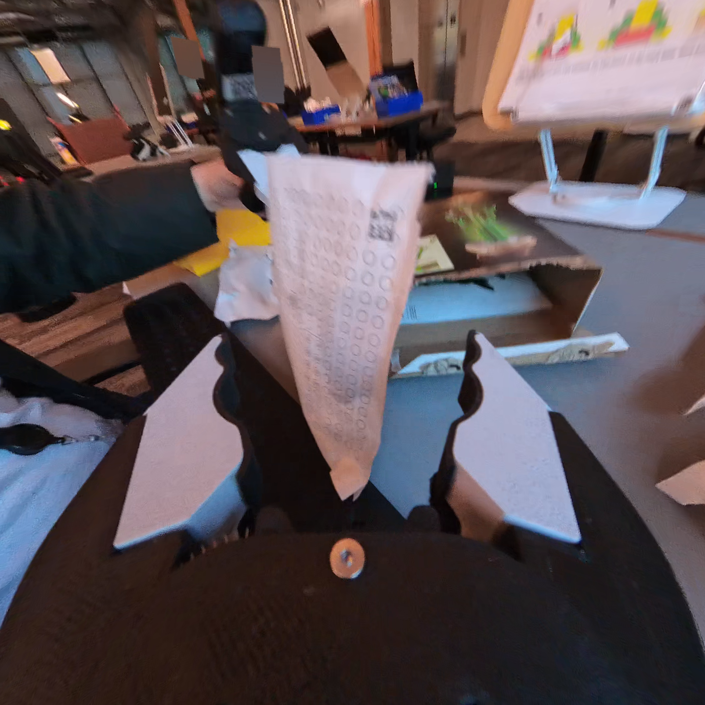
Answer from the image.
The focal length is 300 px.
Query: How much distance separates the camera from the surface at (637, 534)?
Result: 57 millimetres.
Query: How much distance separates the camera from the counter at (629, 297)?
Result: 308 millimetres.
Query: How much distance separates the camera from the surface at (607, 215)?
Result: 447 millimetres.
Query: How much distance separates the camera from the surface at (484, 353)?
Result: 110 millimetres.
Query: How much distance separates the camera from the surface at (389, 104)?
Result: 2077 millimetres.
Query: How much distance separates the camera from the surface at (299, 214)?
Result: 127 millimetres.
